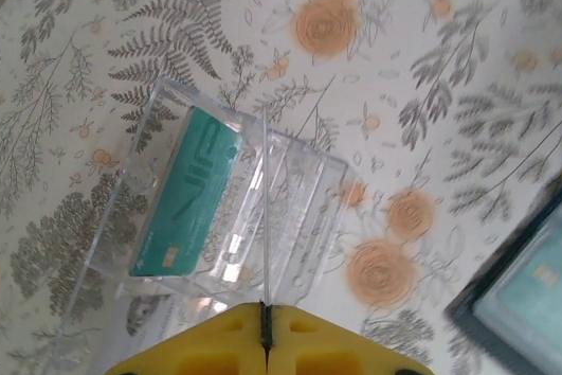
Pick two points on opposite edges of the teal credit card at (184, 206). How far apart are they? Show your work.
True span ≈ 8.5 cm
Opposite edges: (159, 274), (217, 121)
Apparent span = √((217 - 159)² + (274 - 121)²) = 164 px
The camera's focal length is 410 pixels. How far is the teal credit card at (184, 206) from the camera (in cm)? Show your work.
Depth = focal length × true span / apparent span = 410 × 8.5 / 164 = 21.2 cm
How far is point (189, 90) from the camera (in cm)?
30.8
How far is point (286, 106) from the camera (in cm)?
28.9
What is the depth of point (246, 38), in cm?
30.4
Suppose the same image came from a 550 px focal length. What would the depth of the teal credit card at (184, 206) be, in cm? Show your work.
Depth = focal length × true span / apparent span = 550 × 8.5 / 164 = 28.5 cm
